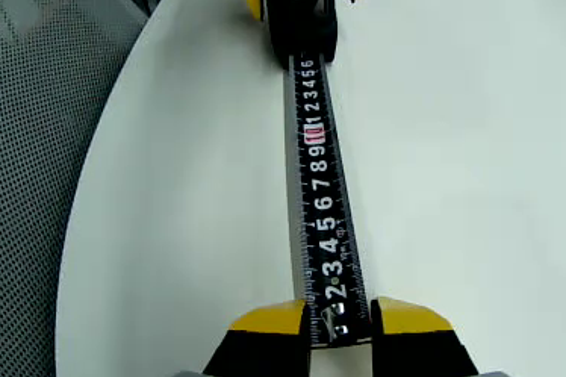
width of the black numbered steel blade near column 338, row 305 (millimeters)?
27 mm

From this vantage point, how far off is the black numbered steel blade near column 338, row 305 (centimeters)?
11.8 cm

